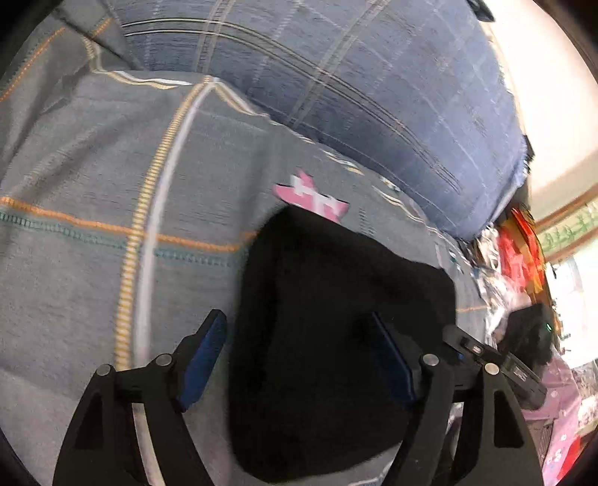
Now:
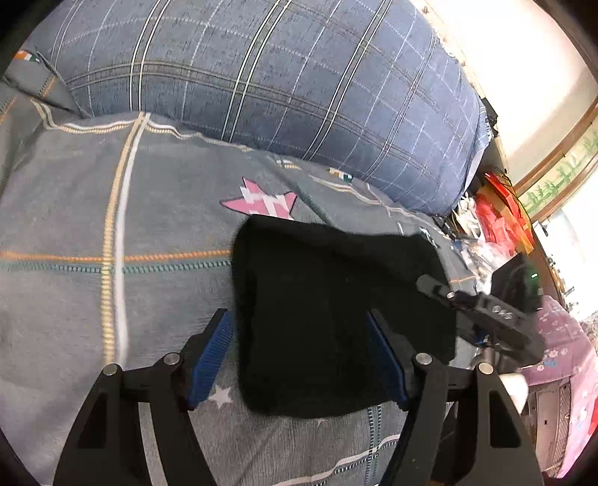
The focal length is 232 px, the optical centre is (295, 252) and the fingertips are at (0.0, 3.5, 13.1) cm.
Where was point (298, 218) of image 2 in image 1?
[346, 225]
